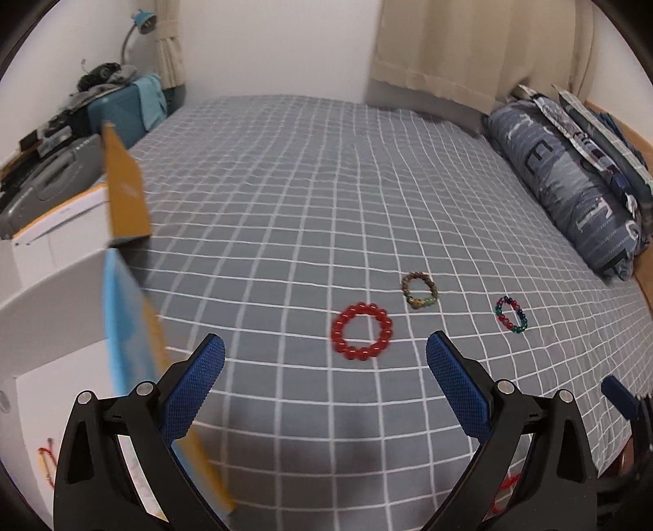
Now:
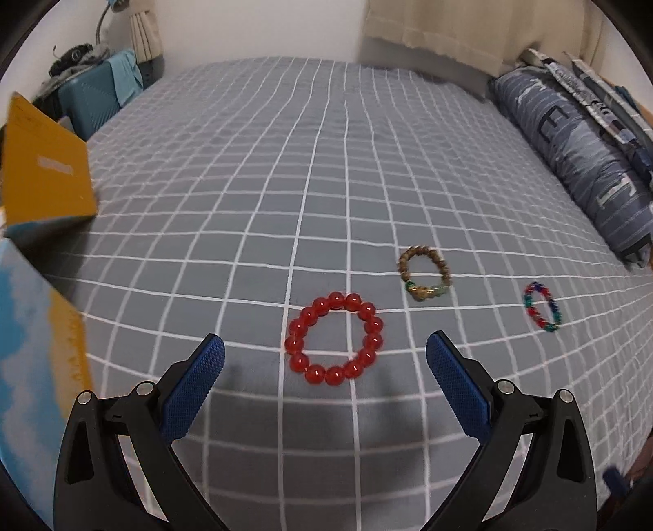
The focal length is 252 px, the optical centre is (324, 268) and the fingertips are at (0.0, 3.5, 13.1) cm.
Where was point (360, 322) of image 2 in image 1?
[377, 321]
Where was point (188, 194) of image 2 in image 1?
[240, 227]
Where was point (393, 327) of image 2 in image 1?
[398, 325]
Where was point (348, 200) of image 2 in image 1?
[365, 238]
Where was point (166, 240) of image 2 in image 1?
[230, 262]
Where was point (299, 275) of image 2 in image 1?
[335, 291]
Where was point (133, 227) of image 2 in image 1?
[195, 250]
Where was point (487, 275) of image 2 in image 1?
[466, 292]
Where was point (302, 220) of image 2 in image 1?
[334, 254]
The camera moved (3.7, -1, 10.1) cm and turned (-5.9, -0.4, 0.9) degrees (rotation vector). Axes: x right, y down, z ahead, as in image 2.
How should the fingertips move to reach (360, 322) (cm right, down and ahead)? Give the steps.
Same point in image 1: (377, 321)
Lens distortion: small
With the camera's turn undone = (377, 321) rotated by (5.9, 0.4, -0.9) degrees = (379, 294)
Shift in y = 294 - 322 = -28 px
Pixels from centre = 294 - 268 = 26 px
Depth = (focal length * move down - pixels from centre * move ahead) / shift = (252 * (-1) - 26 * 10.1) / (-28) = (-252 - 262.6) / (-28) = -514.6 / (-28) = 18.4 cm
Right of the camera = (x - centre x) * depth / focal length = (360 - 324) * 18.4 / 252 = 2.6 cm
Down from the camera = (y - centre y) * depth / focal length = (322 - 268) * 18.4 / 252 = 3.9 cm
Offset = (right, down, depth) - fingertips = (2.6, 3.9, 18.4) - (0.0, 3.5, 13.1) = (2.6, 0.4, 5.3) cm
Would closing now pinch that exact spot? no
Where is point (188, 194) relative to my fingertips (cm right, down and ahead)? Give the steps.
Same point in image 1: (240, 227)
Lens distortion: too large to triangulate
Estimated depth: about 27.3 cm
Right of the camera: about -17.1 cm
Down from the camera: about -9.3 cm
Offset = (right, down, depth) - fingertips = (-17.1, -9.3, 27.3) - (0.0, 3.5, 13.1) = (-17.1, -12.8, 14.2) cm
Would closing now pinch that exact spot? no
